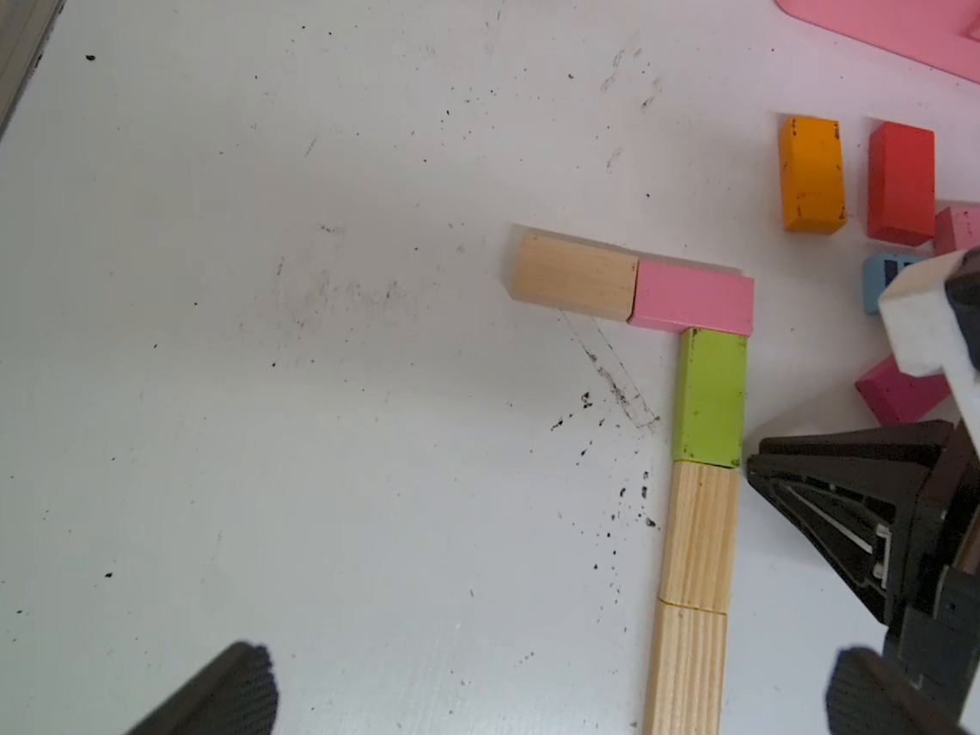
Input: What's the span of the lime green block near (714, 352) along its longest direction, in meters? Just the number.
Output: 0.059
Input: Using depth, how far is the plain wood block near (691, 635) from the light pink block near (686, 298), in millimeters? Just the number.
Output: 143
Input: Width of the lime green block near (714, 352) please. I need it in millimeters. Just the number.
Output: 31
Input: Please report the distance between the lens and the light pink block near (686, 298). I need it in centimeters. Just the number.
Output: 28.1
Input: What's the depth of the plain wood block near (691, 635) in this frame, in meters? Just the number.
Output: 0.249
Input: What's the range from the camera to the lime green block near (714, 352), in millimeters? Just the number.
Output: 277
